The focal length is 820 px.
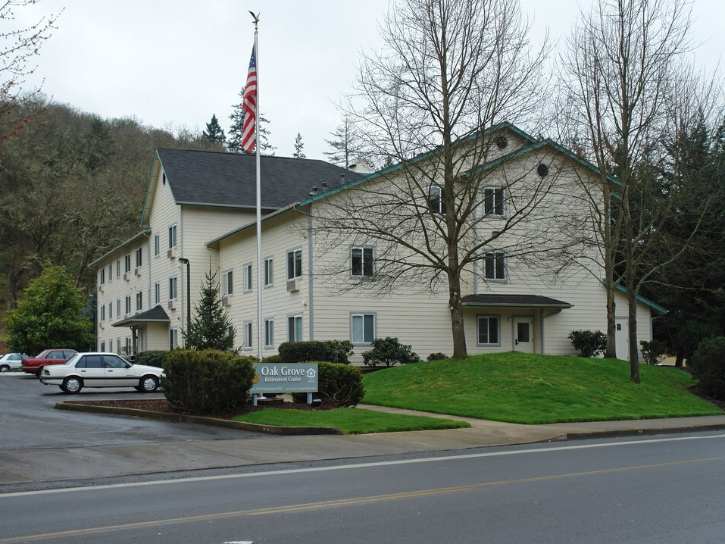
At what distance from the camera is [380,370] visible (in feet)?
108

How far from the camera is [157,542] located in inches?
299

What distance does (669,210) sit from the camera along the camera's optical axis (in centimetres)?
2787

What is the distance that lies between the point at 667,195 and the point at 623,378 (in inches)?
351

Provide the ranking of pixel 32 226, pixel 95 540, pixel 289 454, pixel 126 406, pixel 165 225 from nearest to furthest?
pixel 95 540
pixel 289 454
pixel 126 406
pixel 165 225
pixel 32 226

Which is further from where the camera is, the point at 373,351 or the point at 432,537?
the point at 373,351

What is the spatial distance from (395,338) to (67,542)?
28355mm

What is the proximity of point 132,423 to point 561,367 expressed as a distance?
15793 millimetres

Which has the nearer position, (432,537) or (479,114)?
(432,537)

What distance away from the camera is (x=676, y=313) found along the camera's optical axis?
46854mm

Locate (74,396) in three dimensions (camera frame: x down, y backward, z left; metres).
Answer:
(4.38, -28.84, 10.11)

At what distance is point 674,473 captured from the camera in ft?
40.0

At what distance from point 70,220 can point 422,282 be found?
44.1 meters

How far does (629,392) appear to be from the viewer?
2677cm

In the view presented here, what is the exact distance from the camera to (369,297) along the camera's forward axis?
1403 inches

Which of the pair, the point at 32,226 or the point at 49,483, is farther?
the point at 32,226

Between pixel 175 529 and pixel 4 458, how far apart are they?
6898 mm

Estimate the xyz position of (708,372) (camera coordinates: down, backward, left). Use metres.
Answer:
(3.38, -27.70, -11.66)

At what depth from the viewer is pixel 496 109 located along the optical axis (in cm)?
2803

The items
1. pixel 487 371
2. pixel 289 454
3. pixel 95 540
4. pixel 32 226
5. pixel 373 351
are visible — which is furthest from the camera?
pixel 32 226

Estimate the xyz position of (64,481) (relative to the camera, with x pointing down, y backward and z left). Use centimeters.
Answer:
(302, -1183, 429)

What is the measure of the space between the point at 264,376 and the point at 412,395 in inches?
252

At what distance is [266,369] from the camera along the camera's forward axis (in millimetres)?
20291
